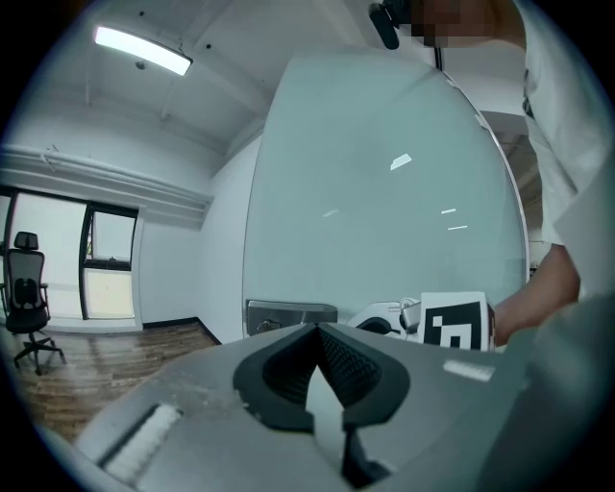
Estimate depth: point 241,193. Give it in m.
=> 1.347 meters.
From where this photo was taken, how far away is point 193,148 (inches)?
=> 66.6 inches.
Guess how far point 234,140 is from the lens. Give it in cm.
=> 198.7 centimeters.
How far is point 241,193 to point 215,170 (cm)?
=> 134.0 centimeters.
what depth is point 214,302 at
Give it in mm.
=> 1471 millimeters.
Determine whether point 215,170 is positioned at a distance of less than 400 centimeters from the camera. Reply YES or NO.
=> YES.
